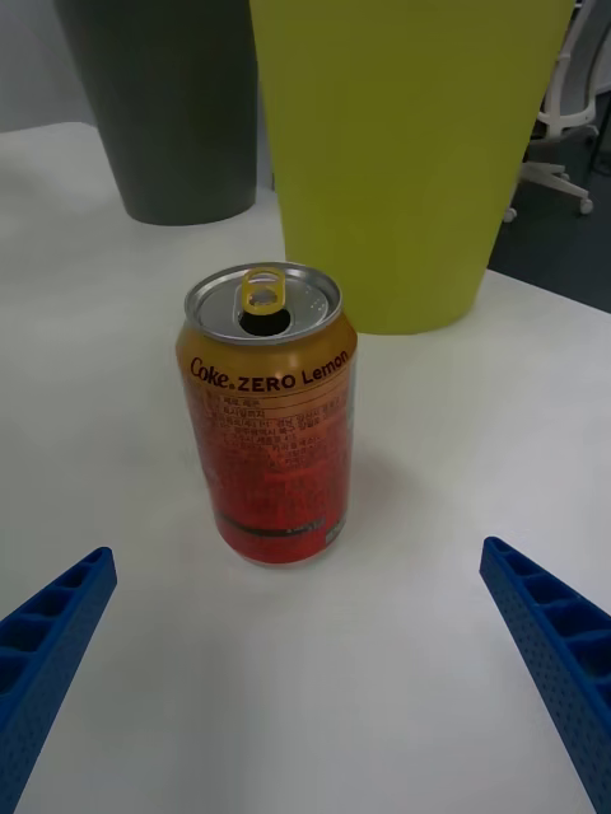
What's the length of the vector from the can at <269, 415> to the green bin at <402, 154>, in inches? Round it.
The direct distance between the can at <269, 415> and the green bin at <402, 154> works out to 8 in.
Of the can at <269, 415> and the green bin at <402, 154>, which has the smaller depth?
Measured from the camera, the closer of the can at <269, 415> and the green bin at <402, 154> is the can.
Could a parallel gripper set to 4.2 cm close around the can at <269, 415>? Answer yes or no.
no
